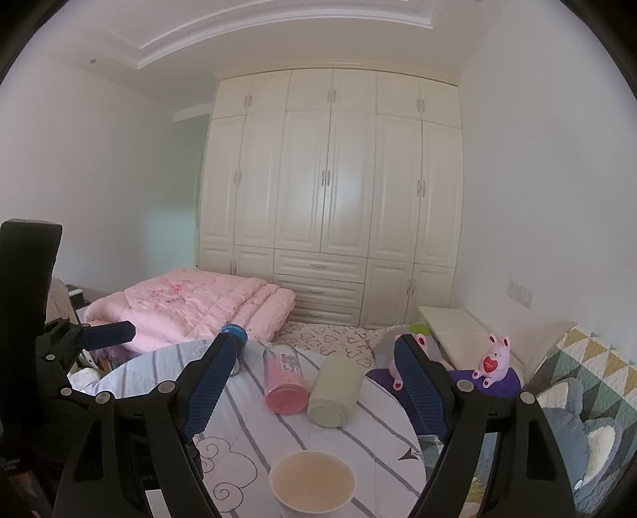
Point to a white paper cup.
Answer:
[311,486]

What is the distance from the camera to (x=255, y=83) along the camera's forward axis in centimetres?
178.5

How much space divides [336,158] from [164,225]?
228.3 cm

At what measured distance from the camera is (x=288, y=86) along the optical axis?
1.75 meters

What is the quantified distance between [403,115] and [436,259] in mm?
1255

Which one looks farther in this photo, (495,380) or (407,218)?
(407,218)

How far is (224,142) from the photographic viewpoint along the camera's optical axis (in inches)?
76.65

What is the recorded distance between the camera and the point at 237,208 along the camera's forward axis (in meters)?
2.06

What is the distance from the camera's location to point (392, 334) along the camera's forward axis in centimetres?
126.7

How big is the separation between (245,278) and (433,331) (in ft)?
4.14

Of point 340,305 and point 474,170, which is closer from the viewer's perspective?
point 474,170

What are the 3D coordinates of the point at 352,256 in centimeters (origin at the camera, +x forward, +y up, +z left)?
(196.9, 13.6, -31.3)

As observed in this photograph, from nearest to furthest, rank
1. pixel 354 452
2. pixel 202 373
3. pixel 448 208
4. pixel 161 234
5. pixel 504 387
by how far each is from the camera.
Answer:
pixel 202 373 < pixel 354 452 < pixel 504 387 < pixel 448 208 < pixel 161 234

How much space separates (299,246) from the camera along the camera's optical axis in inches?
79.86

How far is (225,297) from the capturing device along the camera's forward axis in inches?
49.76

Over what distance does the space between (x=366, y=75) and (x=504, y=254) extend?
72.36 inches

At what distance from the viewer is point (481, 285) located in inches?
54.11

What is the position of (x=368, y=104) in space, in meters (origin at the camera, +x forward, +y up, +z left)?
(1.687, 1.430, -0.460)
